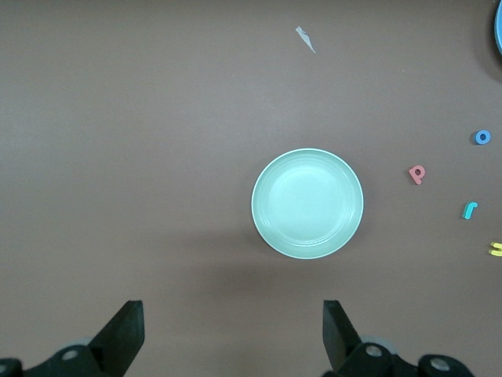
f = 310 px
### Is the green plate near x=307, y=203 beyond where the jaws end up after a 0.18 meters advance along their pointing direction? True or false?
True

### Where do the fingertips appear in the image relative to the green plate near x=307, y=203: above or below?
Below

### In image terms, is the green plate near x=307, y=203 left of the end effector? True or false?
False

